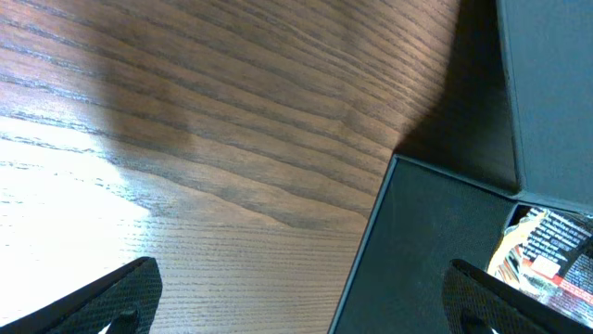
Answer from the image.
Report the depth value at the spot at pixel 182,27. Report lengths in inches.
Approx. 5.1 inches.
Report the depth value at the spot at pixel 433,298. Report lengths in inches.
Approx. 6.3 inches.
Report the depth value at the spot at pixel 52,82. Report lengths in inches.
Approx. 4.6 inches.
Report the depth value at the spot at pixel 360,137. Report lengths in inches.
Approx. 7.5 inches.
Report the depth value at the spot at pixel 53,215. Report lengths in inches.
Approx. 5.1 inches.
